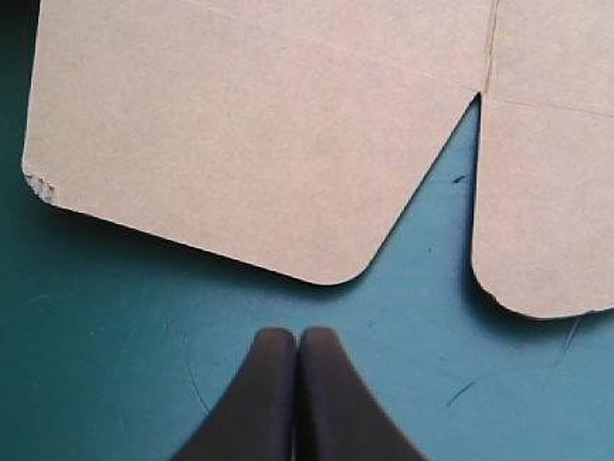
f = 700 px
the spot at pixel <407, 335> z distance from camera (centimeters) = 23.9
camera range to the spot at pixel <287, 443> (centimeters) = 8.7
viewer distance to the spot at pixel <57, 407> (centimeters) = 22.8
the spot at pixel <294, 434>-to-spot at pixel <529, 288> depth gap (centimeters) = 14.1
the spot at pixel <294, 434> distance from the spot at pixel <287, 443> (centimeters) = 1.6
the spot at pixel <586, 355> z distance from camera (centimeters) = 23.7
point-to-point distance the spot at pixel <529, 288>–the spot at pixel <57, 407> (centimeters) = 16.1
camera-to-spot at pixel <597, 372> distance (centimeters) = 23.4
